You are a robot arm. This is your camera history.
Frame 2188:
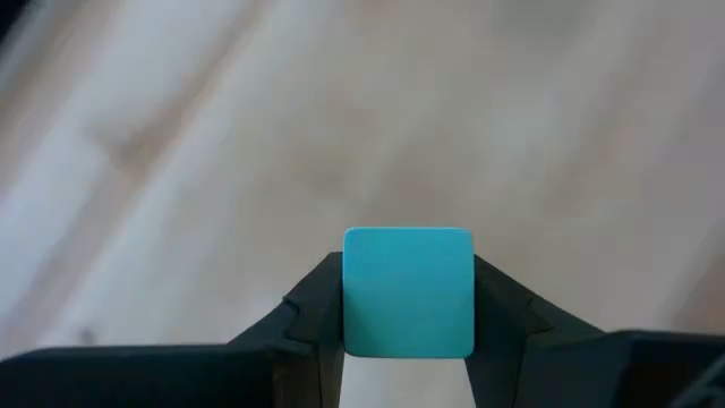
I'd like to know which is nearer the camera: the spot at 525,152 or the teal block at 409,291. teal block at 409,291
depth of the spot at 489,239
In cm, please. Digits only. 16.2
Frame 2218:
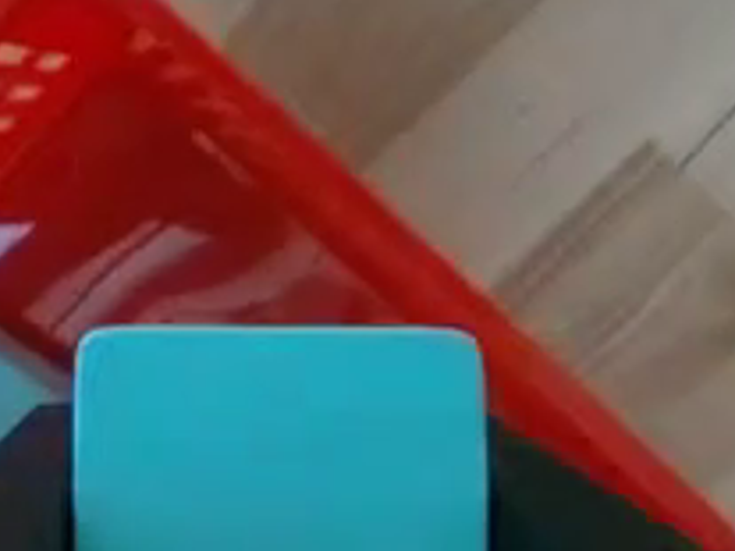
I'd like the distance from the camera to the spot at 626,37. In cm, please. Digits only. 21.6
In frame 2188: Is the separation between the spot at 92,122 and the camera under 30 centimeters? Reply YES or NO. YES
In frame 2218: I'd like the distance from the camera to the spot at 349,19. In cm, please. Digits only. 20.8
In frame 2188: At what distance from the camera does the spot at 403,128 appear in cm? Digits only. 16.4
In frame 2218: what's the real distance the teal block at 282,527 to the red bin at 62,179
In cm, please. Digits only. 13.7
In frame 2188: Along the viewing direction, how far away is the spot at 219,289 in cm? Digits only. 16.8
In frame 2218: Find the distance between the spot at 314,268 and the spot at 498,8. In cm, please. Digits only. 5.7
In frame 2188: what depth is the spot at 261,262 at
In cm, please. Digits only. 16.7
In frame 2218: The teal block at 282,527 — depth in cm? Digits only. 8.4
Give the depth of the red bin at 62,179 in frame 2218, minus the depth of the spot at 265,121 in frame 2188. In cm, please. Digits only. 3.9
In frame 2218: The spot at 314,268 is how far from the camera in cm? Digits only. 21.7
